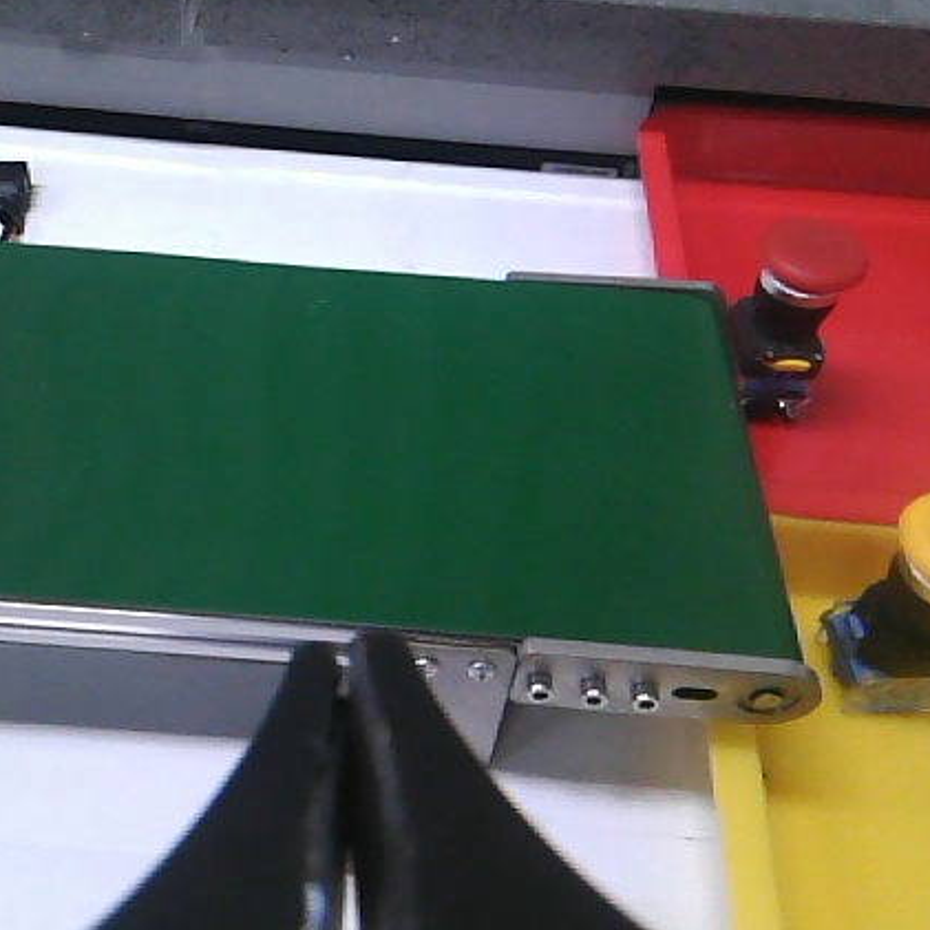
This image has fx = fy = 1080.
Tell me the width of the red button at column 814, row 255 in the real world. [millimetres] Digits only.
35
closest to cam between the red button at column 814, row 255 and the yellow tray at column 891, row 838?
yellow tray
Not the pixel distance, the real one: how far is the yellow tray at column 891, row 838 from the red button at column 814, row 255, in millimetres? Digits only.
196
